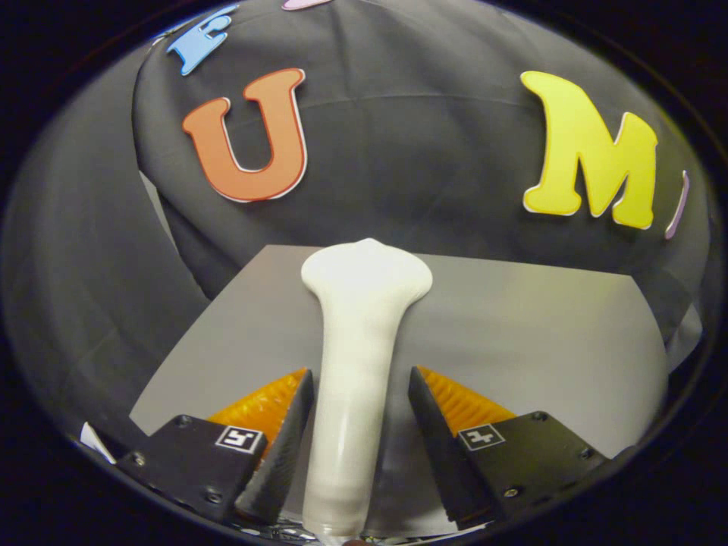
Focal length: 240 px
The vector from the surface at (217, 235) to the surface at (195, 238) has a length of 3.3 inches.
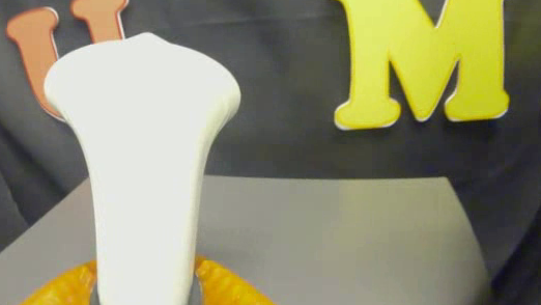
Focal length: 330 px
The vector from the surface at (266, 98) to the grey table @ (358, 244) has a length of 13.4 inches.
